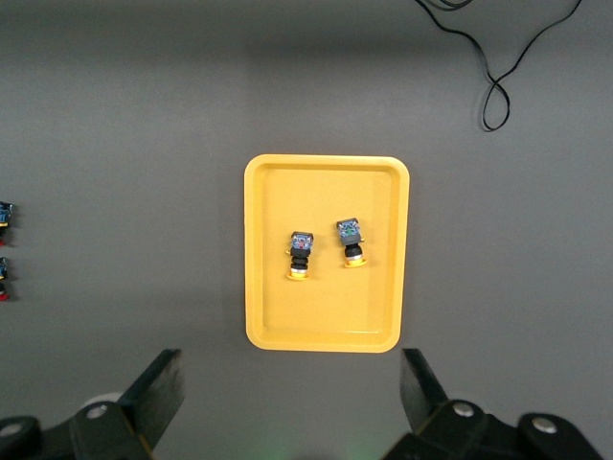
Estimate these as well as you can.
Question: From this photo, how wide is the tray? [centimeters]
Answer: 26.5 cm

